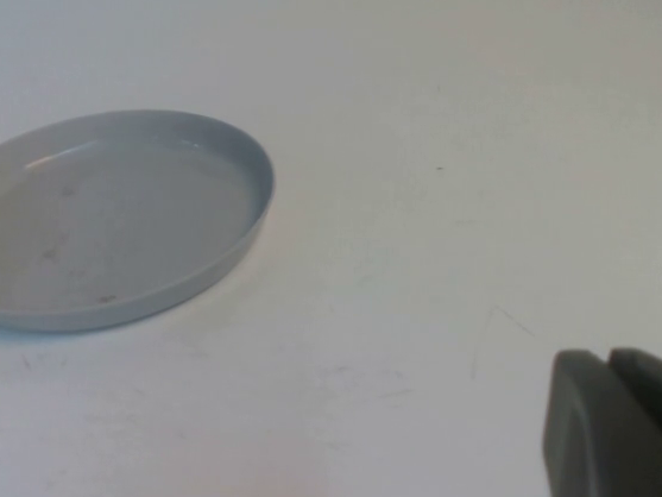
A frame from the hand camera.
[request] Out of the surface at (x=278, y=285) and the surface at (x=649, y=403), which one is the farther away?
[reply] the surface at (x=278, y=285)
[request] How far back from the lens is the surface at (x=12, y=407) (mm)?
[reply] about 298 mm
[request] In this picture, how far from the camera is the surface at (x=527, y=387) (mm)?
[reply] about 296 mm
[request] Camera-to-surface at (x=562, y=150) range (mm)?
[reply] about 439 mm
[request] Estimate the extra distance from the camera to the surface at (x=248, y=60) compared with the surface at (x=465, y=212). Give it in mm.
[reply] about 167 mm
[request] Between the surface at (x=278, y=285) and the surface at (x=527, y=387), how far is it (mm)?
[reply] about 126 mm
